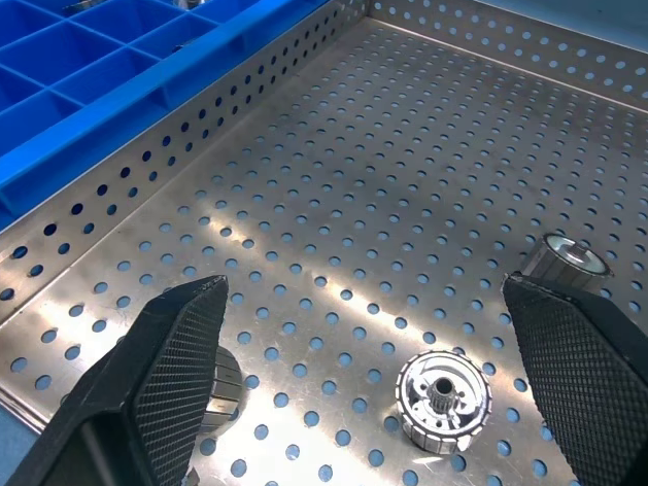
Distance of pixel (567, 266) from camera < 100 millimetres?
No
Need depth of pixel (230, 415) from the camera. Answer in a sentence.
The range from the camera to pixel (230, 415) is 174 millimetres.
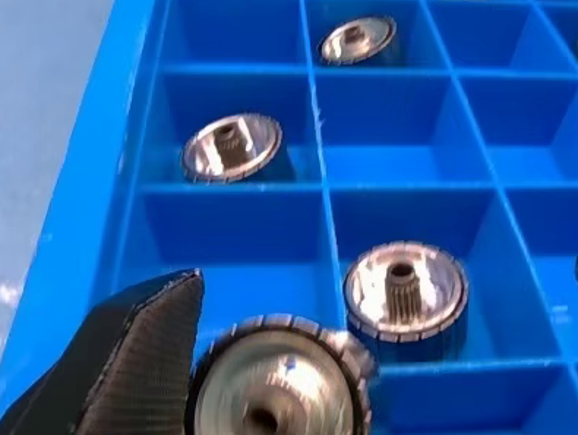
Distance of pixel (410, 88) from camera < 500 millimetres?
Yes
Need depth of pixel (107, 394) from the camera. Answer in a sentence.
The range from the camera to pixel (107, 394) is 70 millimetres.
